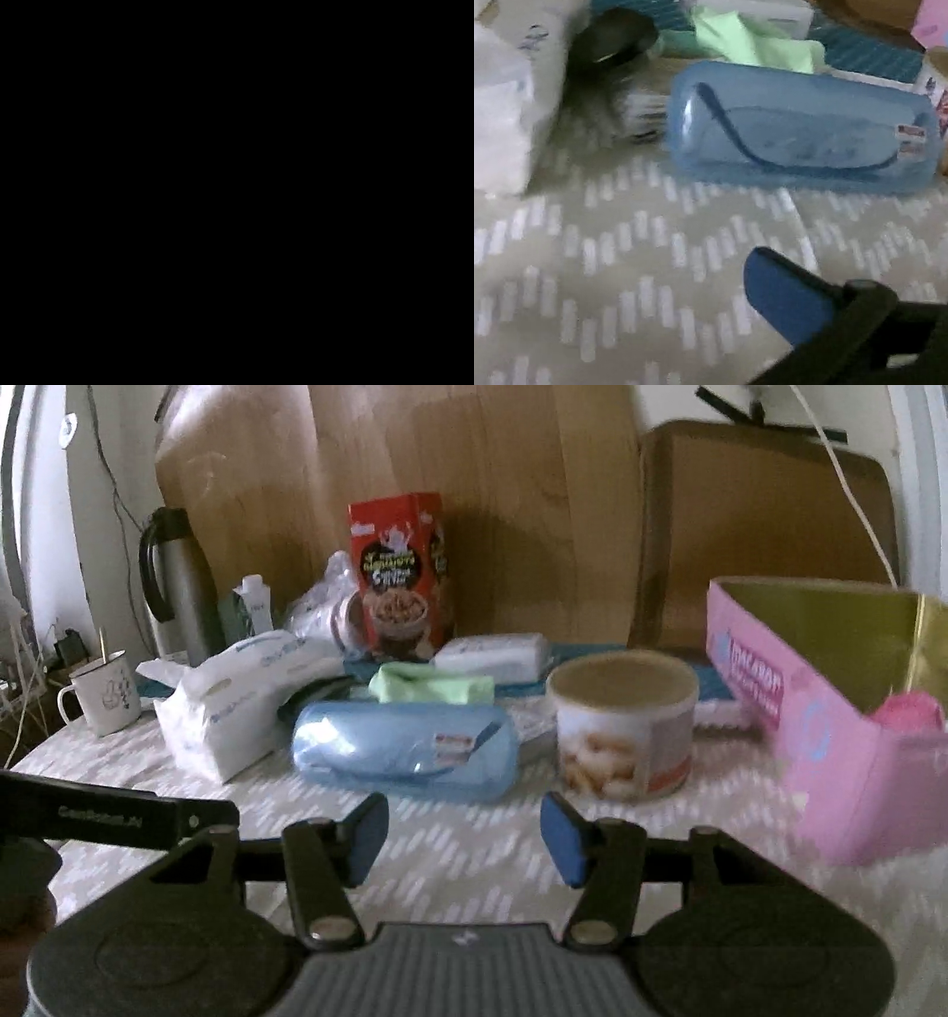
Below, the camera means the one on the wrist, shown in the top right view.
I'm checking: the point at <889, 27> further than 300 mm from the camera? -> yes
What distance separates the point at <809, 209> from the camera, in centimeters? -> 22.1
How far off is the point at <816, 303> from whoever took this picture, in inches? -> 4.3
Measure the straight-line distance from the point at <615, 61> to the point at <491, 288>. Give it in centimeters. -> 11.5
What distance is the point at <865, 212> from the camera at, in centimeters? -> 22.8
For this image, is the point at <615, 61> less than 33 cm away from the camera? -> yes
